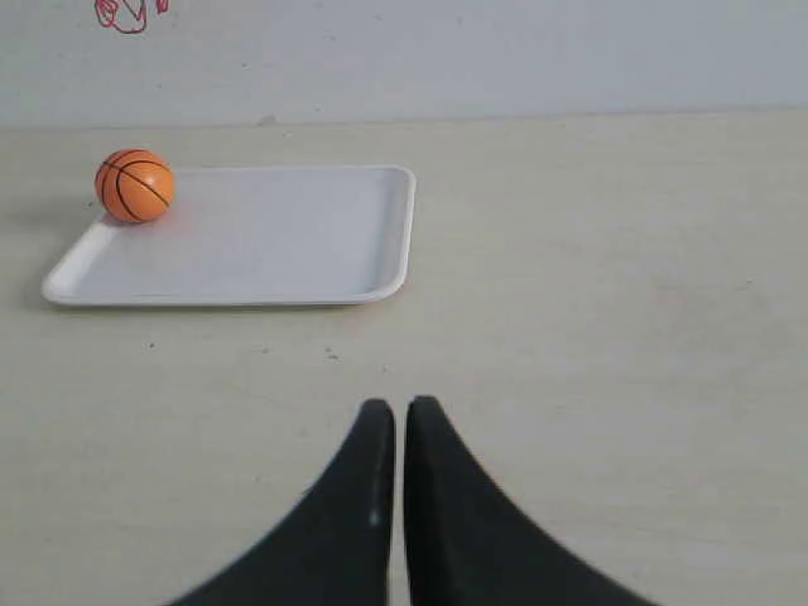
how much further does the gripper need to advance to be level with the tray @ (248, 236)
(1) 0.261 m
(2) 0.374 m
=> (2) 0.374 m
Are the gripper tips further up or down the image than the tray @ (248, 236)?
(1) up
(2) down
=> (2) down
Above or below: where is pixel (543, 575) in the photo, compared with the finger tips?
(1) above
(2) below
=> (2) below
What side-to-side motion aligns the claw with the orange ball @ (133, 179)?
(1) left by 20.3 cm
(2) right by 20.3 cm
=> (1) left by 20.3 cm
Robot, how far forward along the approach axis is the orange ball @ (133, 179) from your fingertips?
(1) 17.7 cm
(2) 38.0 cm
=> (2) 38.0 cm
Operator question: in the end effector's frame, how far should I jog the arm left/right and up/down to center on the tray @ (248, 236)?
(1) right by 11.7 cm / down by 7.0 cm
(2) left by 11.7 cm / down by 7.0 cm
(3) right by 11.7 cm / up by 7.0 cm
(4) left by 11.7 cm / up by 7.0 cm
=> (2) left by 11.7 cm / down by 7.0 cm
